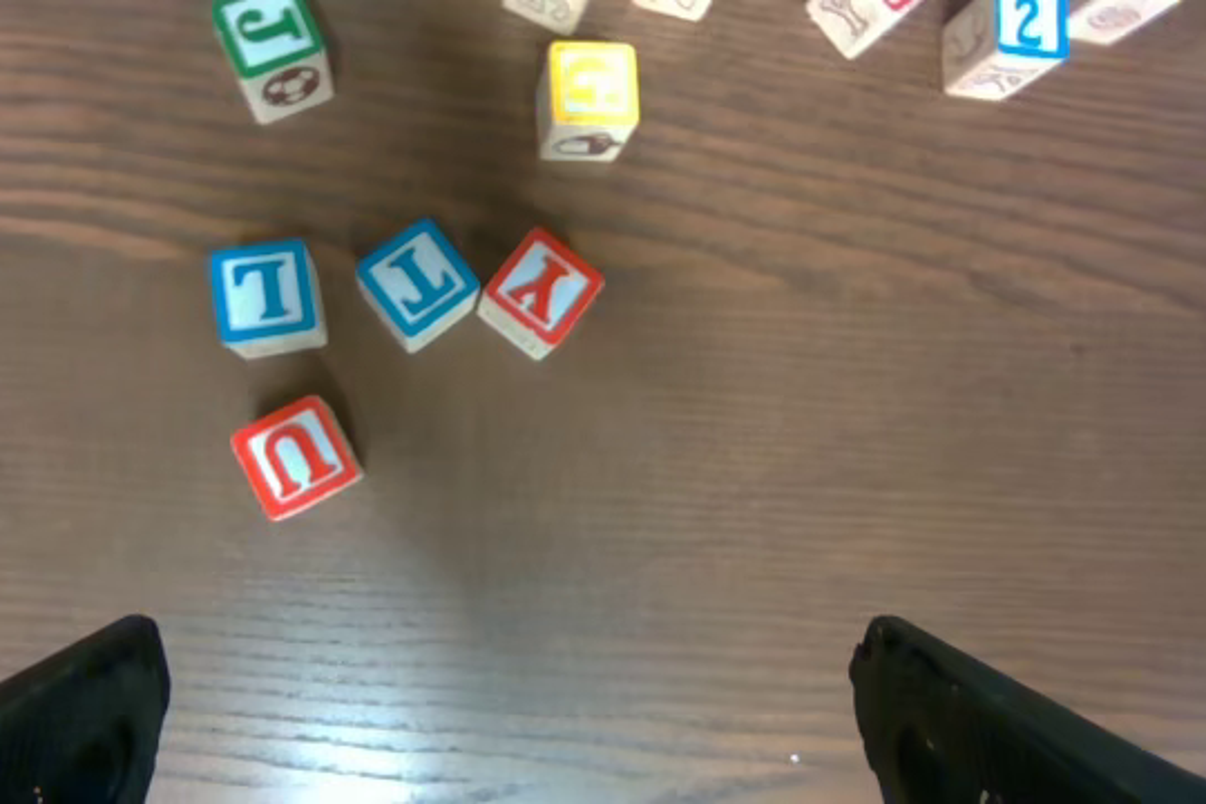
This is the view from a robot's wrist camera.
(1) How wide should I open the fingers to get around the blue block near (416, 282) in centimeters? Digits only.
Solution: 3.3
(2) Give me the range from the camera to the yellow block near (590, 99). (in centimeters) Digits only.
Solution: 24.8
(3) If you stretched a string from the yellow block near (590, 99) straight to the blue block near (416, 282), how long would it be in centimeters? Digits only.
Solution: 8.8
